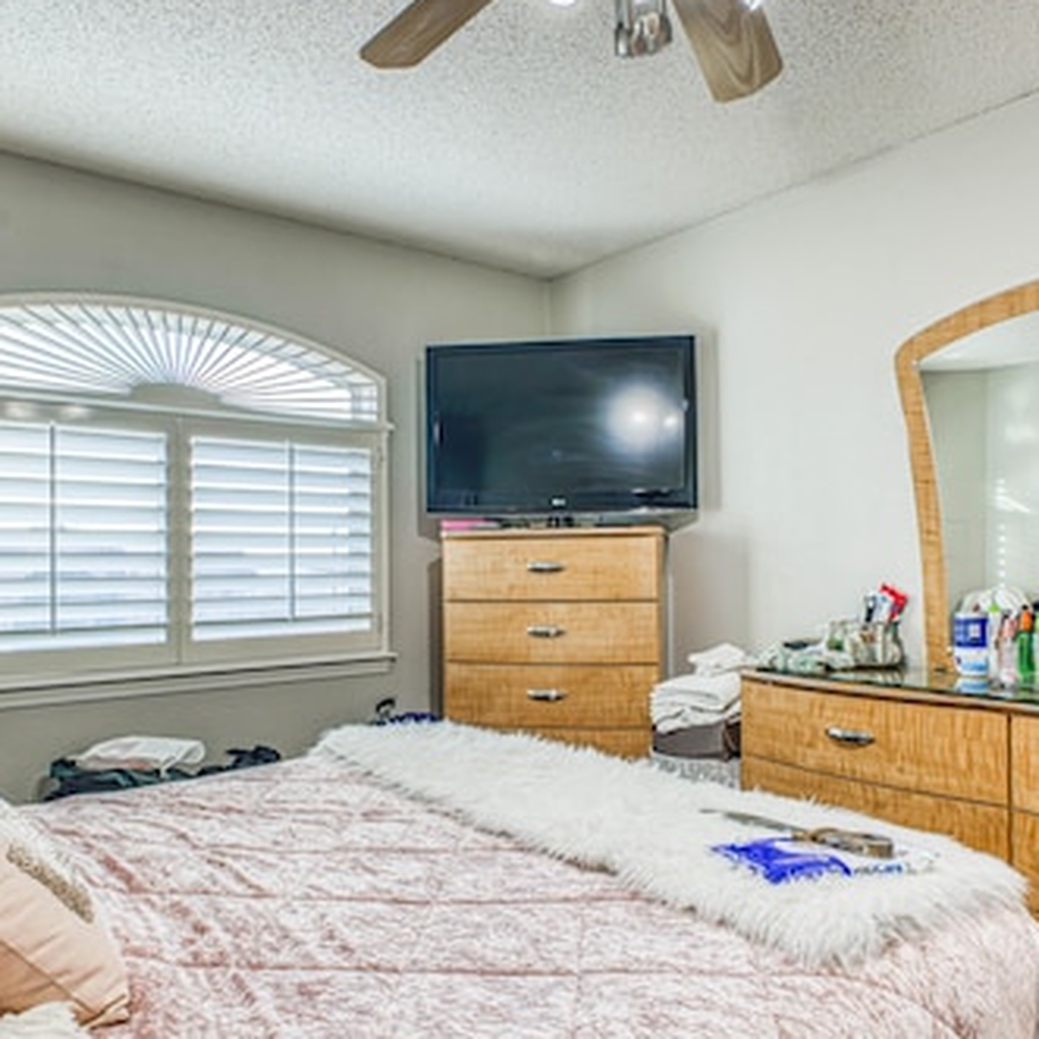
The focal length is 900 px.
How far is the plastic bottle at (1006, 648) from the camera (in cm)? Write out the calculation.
Edge pixels: (1004, 612), (1004, 685)
Real size ≈ 20.3 cm
Size in the image = 685 - 612 = 73 px
Depth = focal length · real size / size in the image = 900 · 20.3 / 73 = 250.3 cm
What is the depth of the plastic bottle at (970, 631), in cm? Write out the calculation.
Edge pixels: (971, 593), (970, 681)
Real size ≈ 24.8 cm
Size in the image = √((971 - 970)² + (681 - 593)²) = 88 px
Depth = focal length · real size / size in the image = 900 · 24.8 / 88 = 253.6 cm
